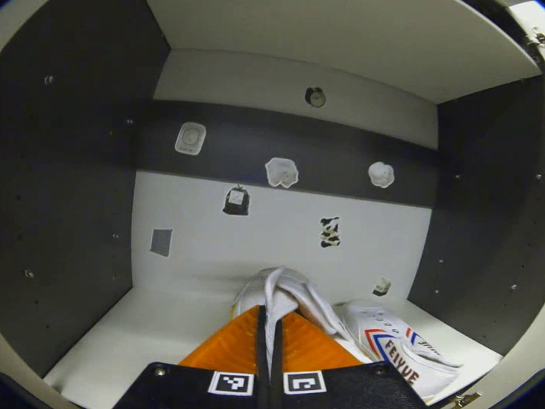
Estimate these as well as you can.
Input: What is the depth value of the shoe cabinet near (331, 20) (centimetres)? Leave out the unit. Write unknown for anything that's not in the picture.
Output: 19.7
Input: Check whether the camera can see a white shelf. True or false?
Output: true
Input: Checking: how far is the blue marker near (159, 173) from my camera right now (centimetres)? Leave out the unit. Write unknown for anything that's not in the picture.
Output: unknown
